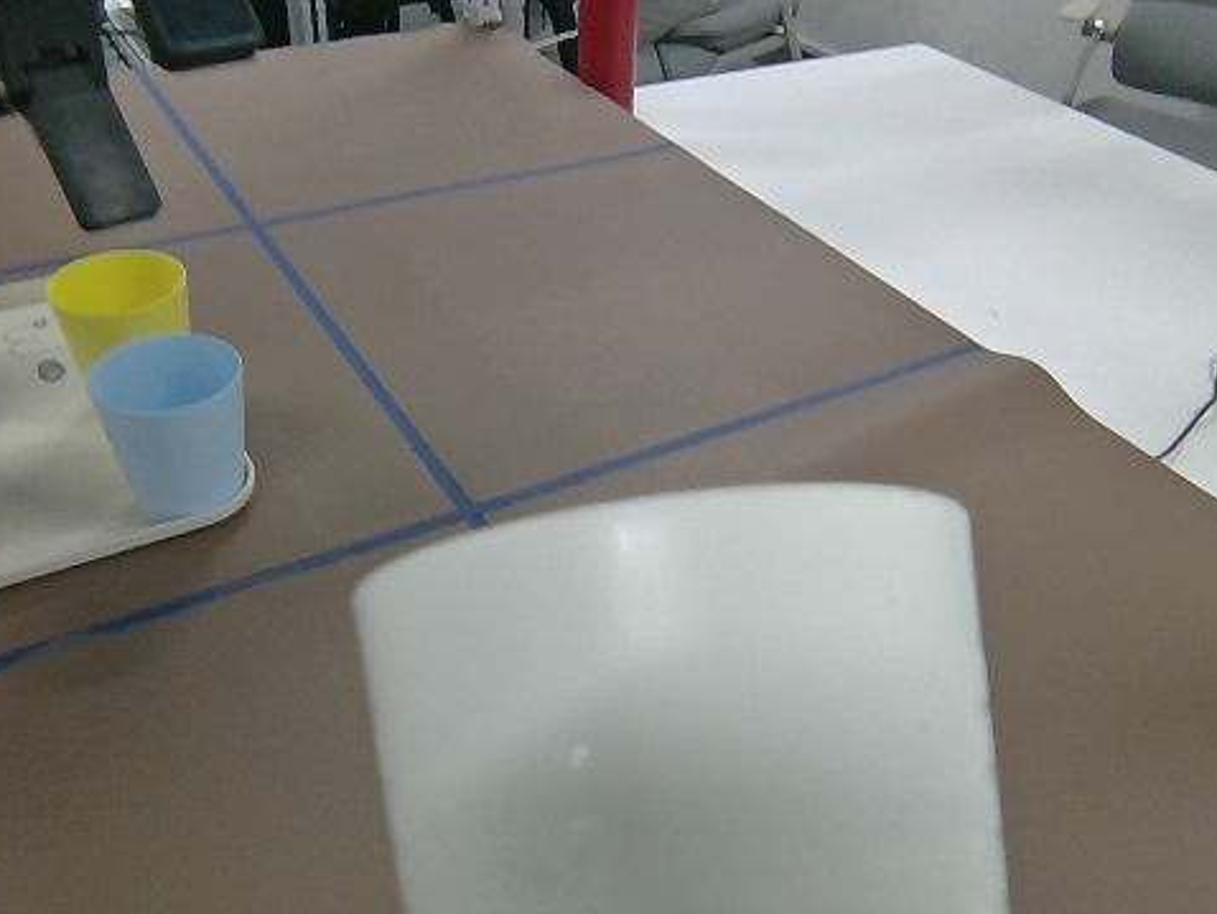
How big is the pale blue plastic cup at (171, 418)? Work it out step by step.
True size ≈ 8.3 cm
Opposite edges: (158, 336), (188, 514)
Size in pixels = √((188 - 158)² + (514 - 336)²) = 181 px
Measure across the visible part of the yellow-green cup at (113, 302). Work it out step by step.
True size ≈ 6.2 cm
Opposite edges: (60, 324), (185, 273)
Size in pixels = √((185 - 60)² + (324 - 273)²) = 135 px
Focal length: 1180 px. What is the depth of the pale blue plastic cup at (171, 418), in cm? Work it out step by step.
Distance from the camera = focal length × true size / size in pixels = 1180 × 8.3 / 181 = 54.1 cm
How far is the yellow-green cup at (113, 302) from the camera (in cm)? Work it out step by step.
Distance from the camera = focal length × true size / size in pixels = 1180 × 6.2 / 135 = 54.2 cm
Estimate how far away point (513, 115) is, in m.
0.829
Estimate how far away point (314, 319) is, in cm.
65.7
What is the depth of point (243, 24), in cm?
41.4
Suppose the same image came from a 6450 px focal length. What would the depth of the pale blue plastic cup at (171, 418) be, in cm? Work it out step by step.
Distance from the camera = focal length × true size / size in pixels = 6450 × 8.3 / 181 = 295.8 cm
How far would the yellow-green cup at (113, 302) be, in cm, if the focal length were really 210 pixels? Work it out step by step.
Distance from the camera = focal length × true size / size in pixels = 210 × 6.2 / 135 = 9.6 cm
